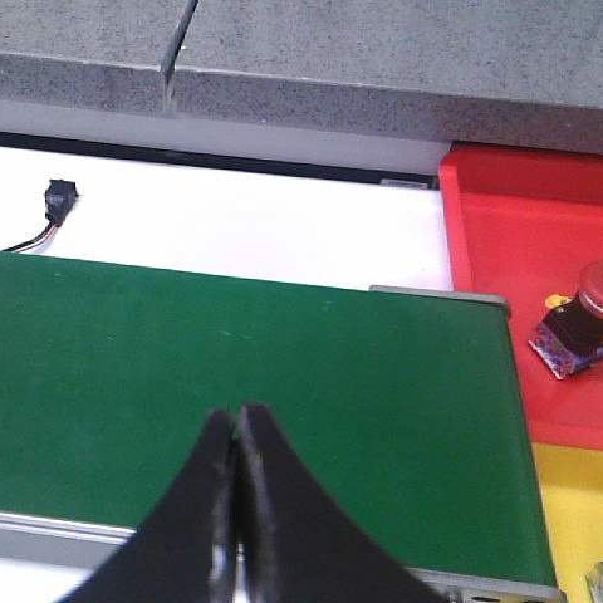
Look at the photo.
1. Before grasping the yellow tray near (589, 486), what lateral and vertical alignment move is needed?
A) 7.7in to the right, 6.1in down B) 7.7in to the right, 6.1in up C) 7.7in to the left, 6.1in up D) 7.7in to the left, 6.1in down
A
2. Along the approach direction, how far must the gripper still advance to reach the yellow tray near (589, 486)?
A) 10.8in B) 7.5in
B
